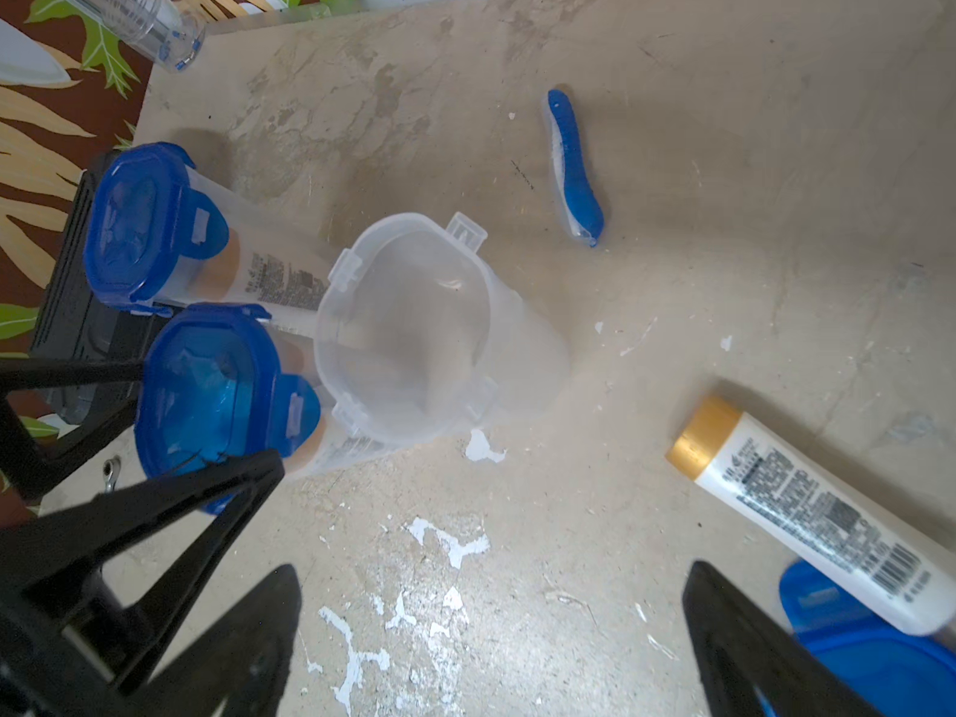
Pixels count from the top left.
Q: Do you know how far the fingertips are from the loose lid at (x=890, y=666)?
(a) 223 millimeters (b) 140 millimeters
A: (a) 223 millimeters
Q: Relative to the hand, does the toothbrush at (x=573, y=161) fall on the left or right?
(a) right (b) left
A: (a) right
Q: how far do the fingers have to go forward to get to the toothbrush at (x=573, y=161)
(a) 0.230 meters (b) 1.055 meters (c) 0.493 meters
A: (a) 0.230 meters
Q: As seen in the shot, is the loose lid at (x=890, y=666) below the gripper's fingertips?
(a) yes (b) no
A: (a) yes
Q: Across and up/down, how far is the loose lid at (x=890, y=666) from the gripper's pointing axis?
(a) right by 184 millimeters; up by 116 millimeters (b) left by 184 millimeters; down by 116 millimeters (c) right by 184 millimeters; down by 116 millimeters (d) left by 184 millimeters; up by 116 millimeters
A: (c) right by 184 millimeters; down by 116 millimeters
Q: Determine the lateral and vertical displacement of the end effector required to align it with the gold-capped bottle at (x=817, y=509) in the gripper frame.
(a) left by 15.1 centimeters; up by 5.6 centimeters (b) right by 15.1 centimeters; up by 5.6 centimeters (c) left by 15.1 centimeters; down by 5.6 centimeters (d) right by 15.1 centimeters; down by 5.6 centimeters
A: (d) right by 15.1 centimeters; down by 5.6 centimeters
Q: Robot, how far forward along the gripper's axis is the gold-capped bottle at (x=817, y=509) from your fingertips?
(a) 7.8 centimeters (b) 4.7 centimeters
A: (a) 7.8 centimeters
